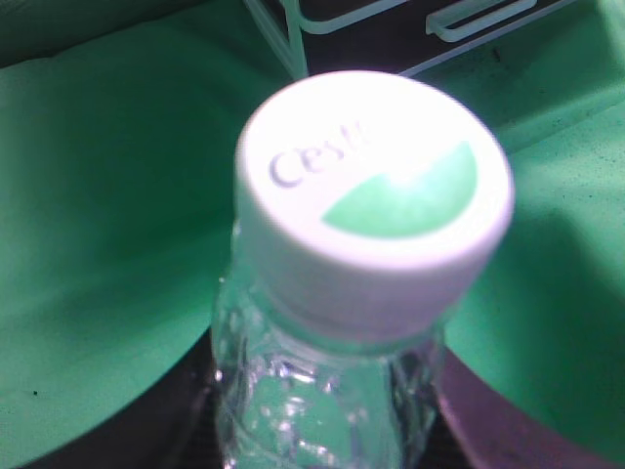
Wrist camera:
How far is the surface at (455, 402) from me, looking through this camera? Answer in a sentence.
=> Measured from the camera, the surface at (455, 402) is 7.8 cm away.
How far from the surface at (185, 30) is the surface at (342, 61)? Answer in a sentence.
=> The distance of the surface at (342, 61) from the surface at (185, 30) is about 21.8 cm.
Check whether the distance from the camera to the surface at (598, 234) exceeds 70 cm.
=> No.
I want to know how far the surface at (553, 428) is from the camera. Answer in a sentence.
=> Along the camera's viewing axis, the surface at (553, 428) is 32.9 cm out.
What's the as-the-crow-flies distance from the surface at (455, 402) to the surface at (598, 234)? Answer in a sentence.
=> Between the surface at (455, 402) and the surface at (598, 234), the distance is 38.2 cm.
